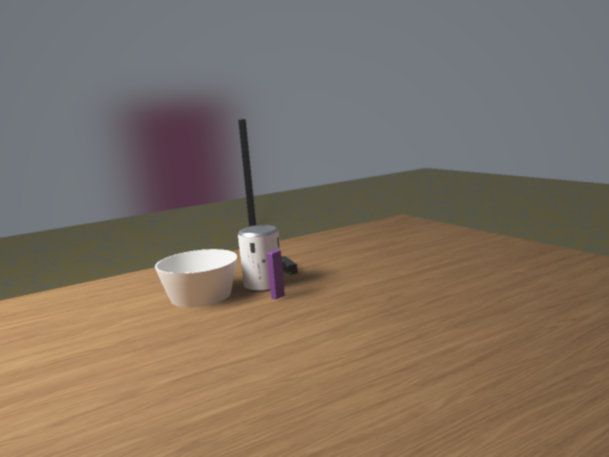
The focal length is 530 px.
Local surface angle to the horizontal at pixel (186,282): 76 deg
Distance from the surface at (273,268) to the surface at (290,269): 6 inches
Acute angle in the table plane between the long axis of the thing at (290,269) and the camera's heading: 21 deg
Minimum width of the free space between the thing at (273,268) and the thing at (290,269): 4 inches
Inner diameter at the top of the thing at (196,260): 6 inches
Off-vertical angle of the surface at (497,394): 90 deg
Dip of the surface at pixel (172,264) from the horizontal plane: 76 deg
